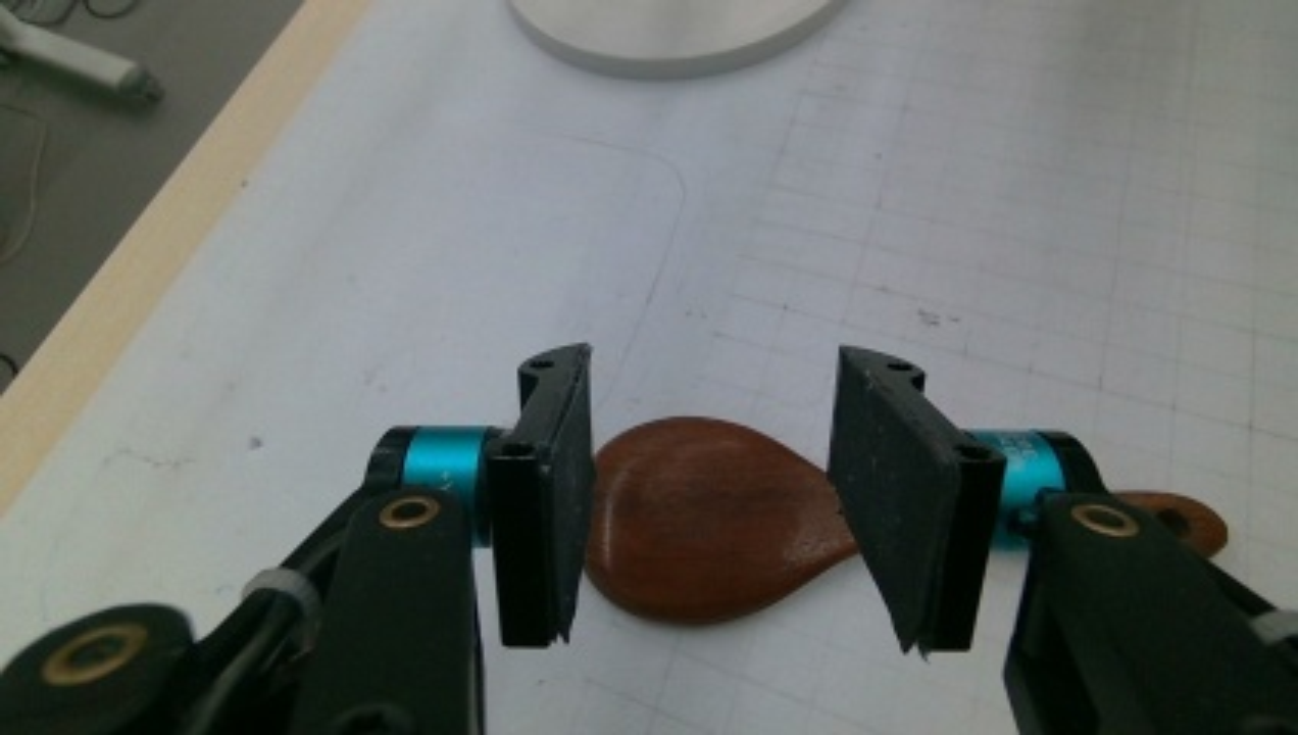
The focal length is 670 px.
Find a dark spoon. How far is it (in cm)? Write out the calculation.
Location: (708, 516)
Opposite edges: (722, 424), (722, 620)
Span in the image = 620 − 424 = 196 px
Actual span ≈ 6.7 cm
Depth = focal length × actual span / span in the image = 670 × 6.7 / 196 = 22.9 cm
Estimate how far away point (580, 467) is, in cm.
9.8
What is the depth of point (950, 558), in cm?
7.4
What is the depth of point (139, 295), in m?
0.322
